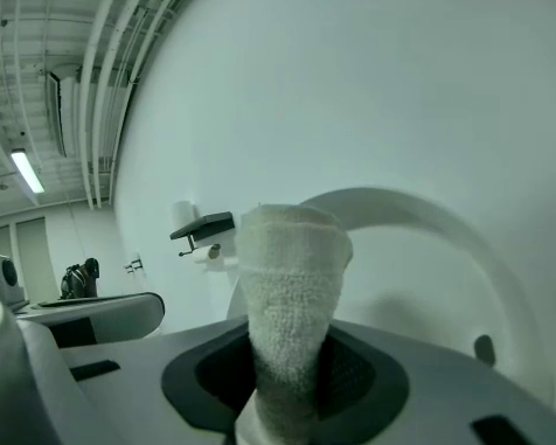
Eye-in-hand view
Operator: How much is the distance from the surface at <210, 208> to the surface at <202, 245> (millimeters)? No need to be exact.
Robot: 159mm
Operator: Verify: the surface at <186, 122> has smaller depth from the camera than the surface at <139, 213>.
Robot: Yes
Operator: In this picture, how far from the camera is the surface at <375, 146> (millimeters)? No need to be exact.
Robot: 260mm
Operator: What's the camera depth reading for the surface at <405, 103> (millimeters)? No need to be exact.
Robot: 216mm
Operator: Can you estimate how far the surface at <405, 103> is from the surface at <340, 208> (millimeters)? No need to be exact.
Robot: 228mm
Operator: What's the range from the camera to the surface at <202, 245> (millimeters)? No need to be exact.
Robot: 637mm
